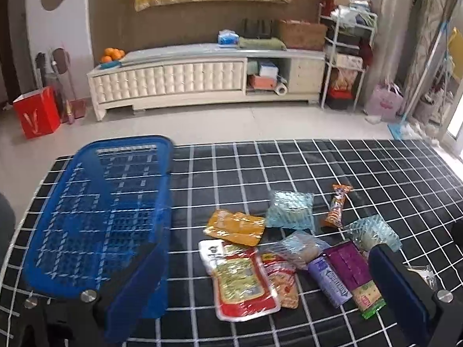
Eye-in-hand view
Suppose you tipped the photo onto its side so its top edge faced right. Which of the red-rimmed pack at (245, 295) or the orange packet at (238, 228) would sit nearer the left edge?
the red-rimmed pack
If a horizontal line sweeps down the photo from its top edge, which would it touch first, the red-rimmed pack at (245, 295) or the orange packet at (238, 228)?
the orange packet
